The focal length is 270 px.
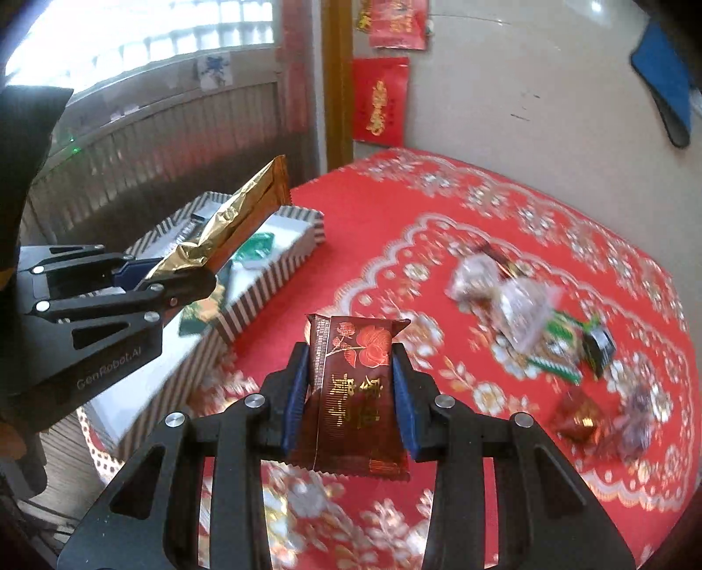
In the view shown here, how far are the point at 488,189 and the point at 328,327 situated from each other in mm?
497

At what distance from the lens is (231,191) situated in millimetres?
566

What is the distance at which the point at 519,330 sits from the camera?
0.204 m

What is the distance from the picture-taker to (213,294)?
0.252m

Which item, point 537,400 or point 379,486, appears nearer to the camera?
point 379,486

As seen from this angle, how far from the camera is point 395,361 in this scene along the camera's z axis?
103mm

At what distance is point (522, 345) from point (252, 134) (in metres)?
0.646

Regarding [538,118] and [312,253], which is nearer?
[312,253]

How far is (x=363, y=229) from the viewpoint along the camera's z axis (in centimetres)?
35.0

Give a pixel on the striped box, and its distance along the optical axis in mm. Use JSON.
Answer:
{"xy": [272, 268], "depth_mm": 249}

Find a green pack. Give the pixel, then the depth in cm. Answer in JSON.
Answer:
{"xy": [561, 351], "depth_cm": 18.3}

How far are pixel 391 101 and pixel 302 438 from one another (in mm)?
734

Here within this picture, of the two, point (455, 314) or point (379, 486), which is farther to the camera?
point (455, 314)

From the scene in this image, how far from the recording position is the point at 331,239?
33.3 cm

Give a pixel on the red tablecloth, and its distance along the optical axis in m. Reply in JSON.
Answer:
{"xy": [439, 211], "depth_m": 0.386}

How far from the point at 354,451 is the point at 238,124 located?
24.87 inches

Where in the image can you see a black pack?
[599,347]

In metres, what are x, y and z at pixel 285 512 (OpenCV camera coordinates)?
(-0.041, 0.149, 0.129)

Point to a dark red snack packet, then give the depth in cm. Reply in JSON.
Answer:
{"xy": [351, 386], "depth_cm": 10.0}

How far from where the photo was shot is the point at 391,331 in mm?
114

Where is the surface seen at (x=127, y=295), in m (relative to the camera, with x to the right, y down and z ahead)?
(-0.098, 0.004, 0.091)

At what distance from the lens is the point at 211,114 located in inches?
16.69
